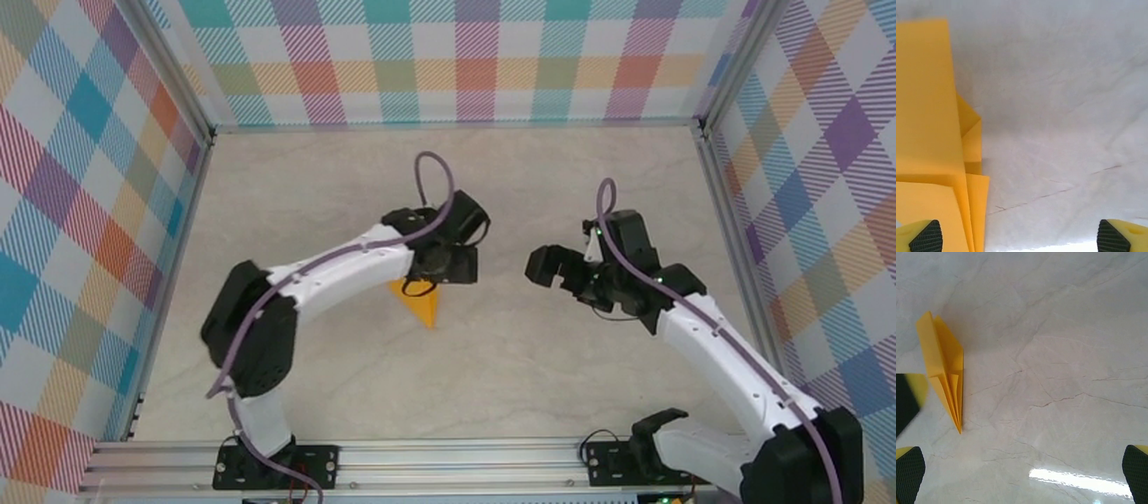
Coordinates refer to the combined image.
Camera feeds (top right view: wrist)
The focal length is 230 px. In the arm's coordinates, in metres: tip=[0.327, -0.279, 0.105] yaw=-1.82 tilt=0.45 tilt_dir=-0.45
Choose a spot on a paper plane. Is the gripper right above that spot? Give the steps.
Paper plane: at (908, 119)
Where the gripper would land: (1007, 187)
Error right in the picture ~ -0.063 m
Error up in the picture ~ 0.050 m
Picture right, in the arm's axes = (cos(yaw), sin(yaw)) = (cos(-1.82), sin(-1.82)) = (-0.247, -0.969)
Picture up, in the arm's axes = (-sin(yaw), cos(yaw)) = (0.969, -0.247)
Move = error right * picture right + error up * picture up = -0.063 * (-0.247, -0.969) + 0.050 * (0.969, -0.247) = (0.064, 0.049) m
New position = tip + move = (0.327, -0.279) + (0.064, 0.049) = (0.391, -0.230) m
Distance to move = sqrt(0.064**2 + 0.049**2) = 0.081 m
Lined up (within 0.02 m)? 0.081 >= 0.02, so no
